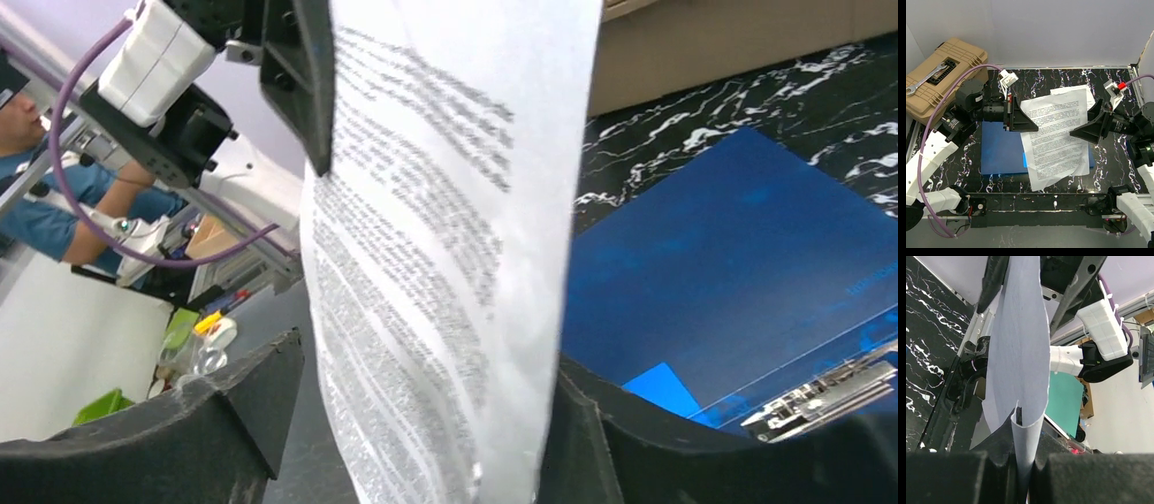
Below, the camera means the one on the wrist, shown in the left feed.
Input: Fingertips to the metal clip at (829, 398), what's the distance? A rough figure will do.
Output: 40 cm.
